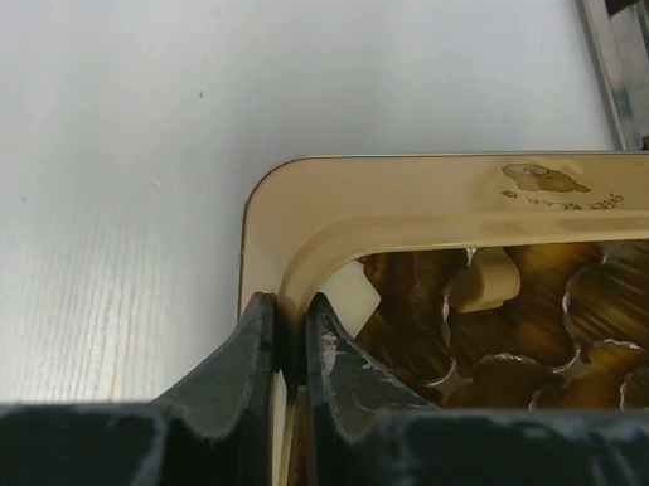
1. Find the real distance, not the image one, between the point at x=120, y=234 and the point at x=4, y=364. Report lengths in cm. Format: JSON
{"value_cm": 7.8}
2. Estimate how far from the lens the point at x=461, y=378 is. Report lengths in cm. Format: JSON
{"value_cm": 24.1}
3. How much distance separates the camera from the point at x=447, y=387? Report lengths in cm. Format: JSON
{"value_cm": 24.0}
4. Measure the straight-line distance from the point at x=43, y=307 to the point at x=461, y=378. Report lengths in cm. Format: JSON
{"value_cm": 19.2}
